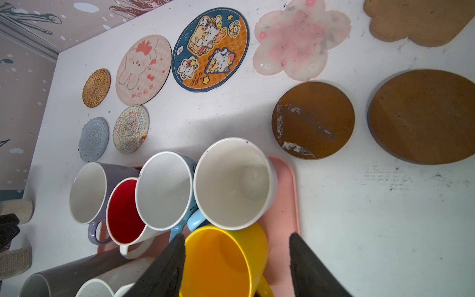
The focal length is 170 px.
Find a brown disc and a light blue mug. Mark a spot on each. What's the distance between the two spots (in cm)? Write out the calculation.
Brown disc: at (314, 112), depth ~ 24.1 cm
Light blue mug: at (165, 202), depth ~ 22.1 cm
Offset in the image plane ~ 23.6 cm
Depth offset = 24.1 - 22.1 = 2.0 cm
Distance = sqrt(offset in the image plane**2 + depth offset**2) = sqrt(23.6**2 + 2.0**2) = 23.7 cm
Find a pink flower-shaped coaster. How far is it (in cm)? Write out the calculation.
Location: (297, 32)
Edge pixels: (256, 37), (341, 42)
Span in pixels = sqrt((341 - 256)**2 + (42 - 37)**2) = 85 px
Physical span ~ 14.3 cm
Depth = focal length * physical span / span in pixels = 170 * 14.3 / 85 = 28.6 cm
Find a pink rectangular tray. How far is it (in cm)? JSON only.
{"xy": [277, 222], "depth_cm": 23.6}
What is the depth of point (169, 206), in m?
0.218
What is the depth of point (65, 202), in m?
0.414
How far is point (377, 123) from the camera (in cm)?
21.2
